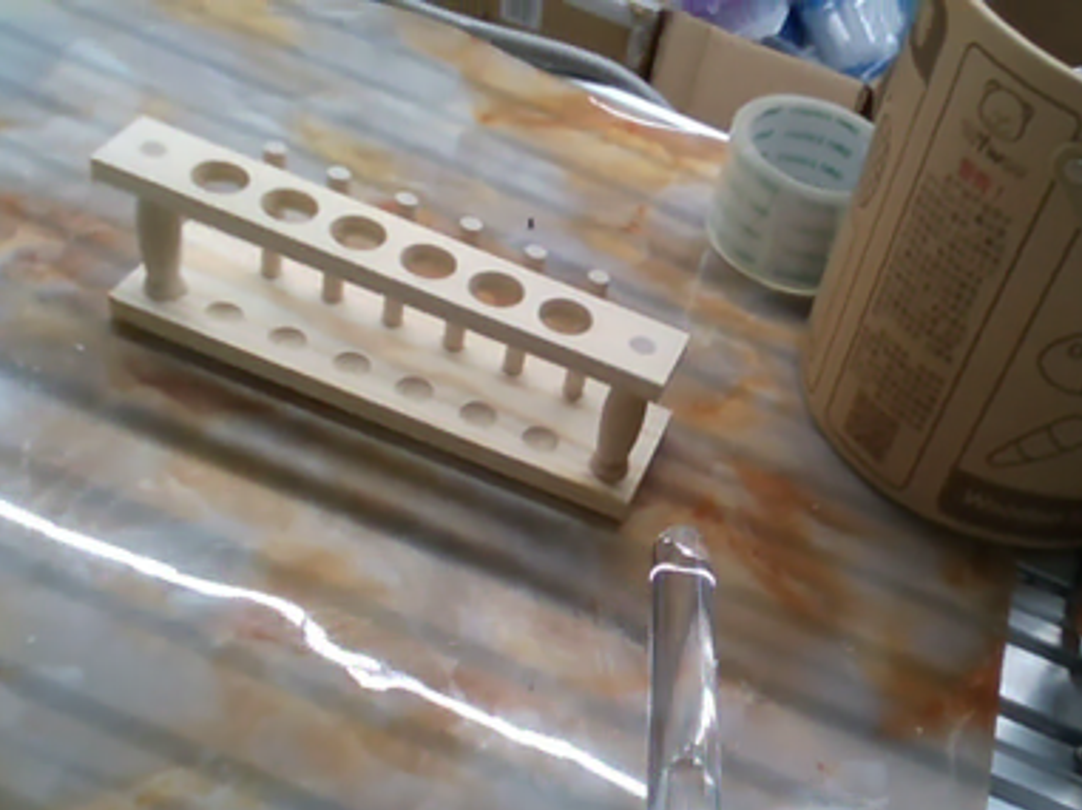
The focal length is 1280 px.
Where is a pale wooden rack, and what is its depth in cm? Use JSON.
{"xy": [239, 294], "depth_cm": 56.4}
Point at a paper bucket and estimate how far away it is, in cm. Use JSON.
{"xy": [1055, 311], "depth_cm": 49.8}
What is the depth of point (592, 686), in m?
0.49
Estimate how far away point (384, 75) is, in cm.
72.8
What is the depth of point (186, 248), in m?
0.57
